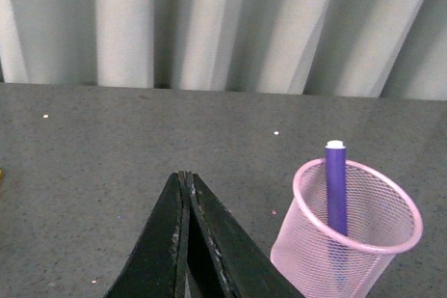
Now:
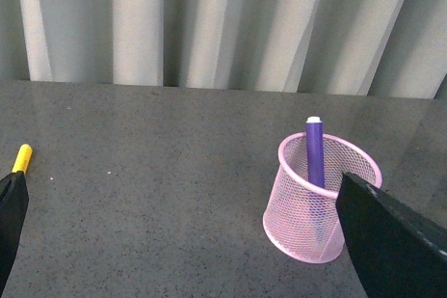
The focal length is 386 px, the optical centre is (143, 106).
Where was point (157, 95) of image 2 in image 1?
[147, 100]
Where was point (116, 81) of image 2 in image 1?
[100, 82]
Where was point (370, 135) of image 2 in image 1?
[386, 145]
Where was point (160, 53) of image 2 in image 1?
[150, 52]
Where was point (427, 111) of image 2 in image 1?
[445, 115]
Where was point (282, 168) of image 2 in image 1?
[297, 204]
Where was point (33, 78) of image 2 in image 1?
[6, 79]
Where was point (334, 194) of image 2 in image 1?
[367, 245]
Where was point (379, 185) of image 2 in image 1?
[418, 232]
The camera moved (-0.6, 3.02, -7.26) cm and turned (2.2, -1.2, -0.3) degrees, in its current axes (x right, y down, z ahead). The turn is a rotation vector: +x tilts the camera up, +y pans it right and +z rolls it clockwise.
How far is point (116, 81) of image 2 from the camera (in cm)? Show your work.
Same point in image 1: (100, 82)
Lens distortion: small
With the camera's turn undone = (100, 82) rotated by (-2.2, 1.2, 0.3) degrees = (108, 97)
Disparity in y = 97 − 81 = 16 px
Pixels from centre = 97 − 106 = -9 px
Depth = (focal length × move down − pixels from centre × move ahead) / disparity = (386 × 3.02 − (-9) × (-7.26)) / 16 = (1165.72 − 65.34) / 16 = 1100.38 / 16 = 68.8 cm
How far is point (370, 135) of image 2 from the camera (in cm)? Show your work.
Same point in image 1: (386, 145)
Lens distortion: small
With the camera's turn undone = (386, 145) rotated by (-2.2, 1.2, 0.3) degrees = (398, 162)
Disparity in x = 398 − 370 = 28 px
Pixels from centre = 398 − 143 = 255 px
Depth = (focal length × move right − pixels from centre × move ahead) / disparity = (386 × (-0.6) − 255 × (-7.26)) / 28 = (-231.6 − (-1851.3)) / 28 = 1619.7 / 28 = 57.8 cm
